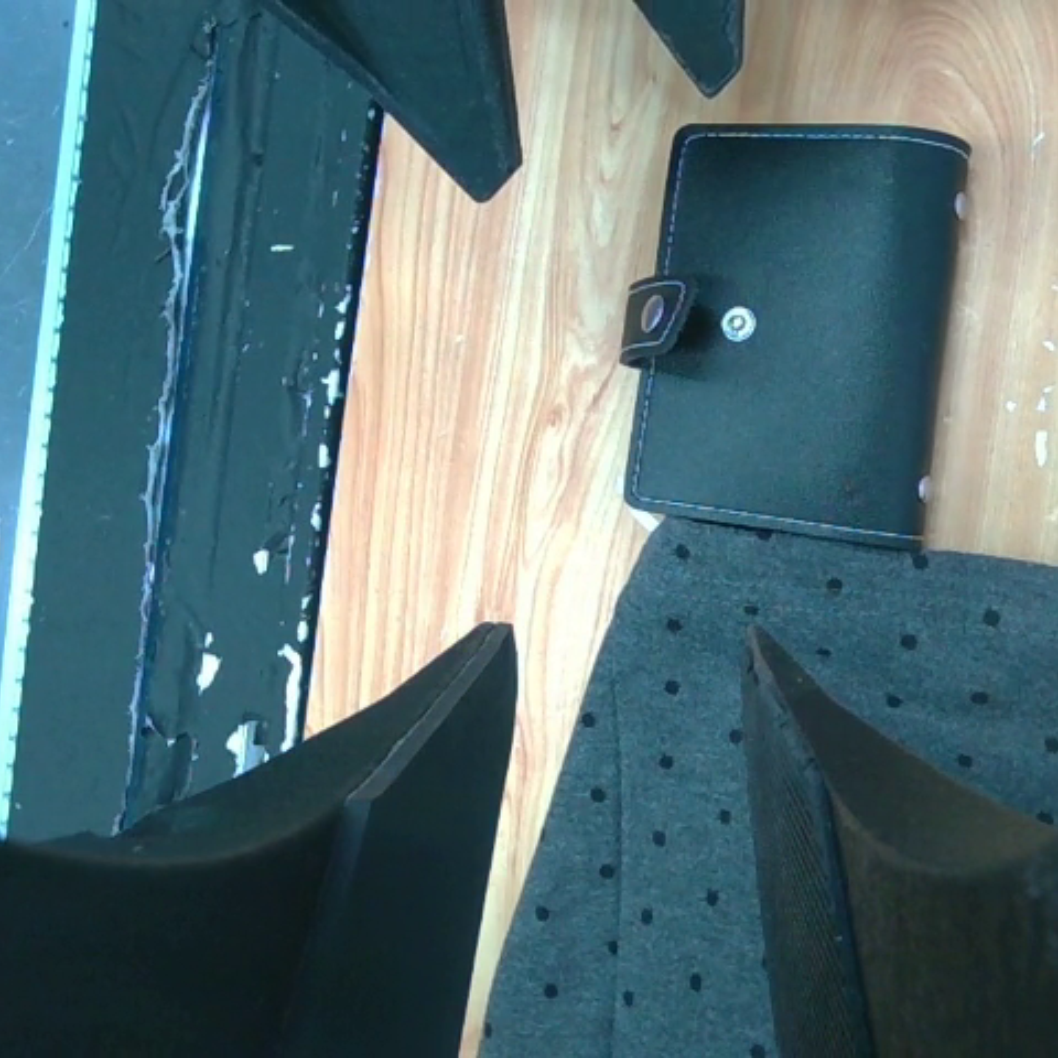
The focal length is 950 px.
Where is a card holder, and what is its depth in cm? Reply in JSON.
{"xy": [792, 309], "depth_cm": 24.3}
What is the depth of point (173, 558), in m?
0.329
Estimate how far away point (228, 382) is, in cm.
32.2
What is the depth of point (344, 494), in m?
0.309
